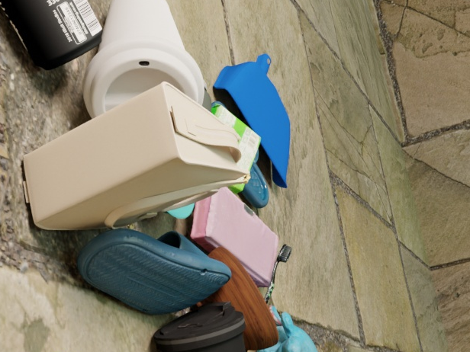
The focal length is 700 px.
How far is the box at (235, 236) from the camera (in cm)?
101.2
